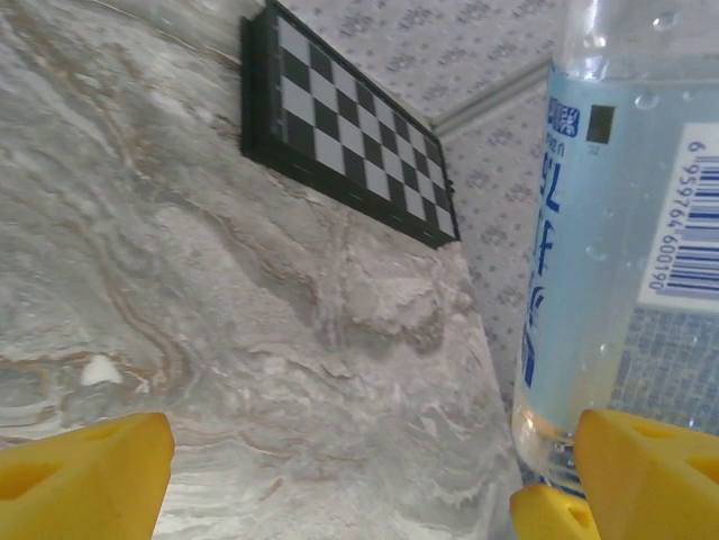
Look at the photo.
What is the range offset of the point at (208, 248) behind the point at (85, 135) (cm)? 5.0 cm
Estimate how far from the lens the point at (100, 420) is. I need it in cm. 24.9 cm
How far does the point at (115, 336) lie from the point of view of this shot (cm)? 26.9 cm
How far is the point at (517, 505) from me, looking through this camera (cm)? 13.5 cm
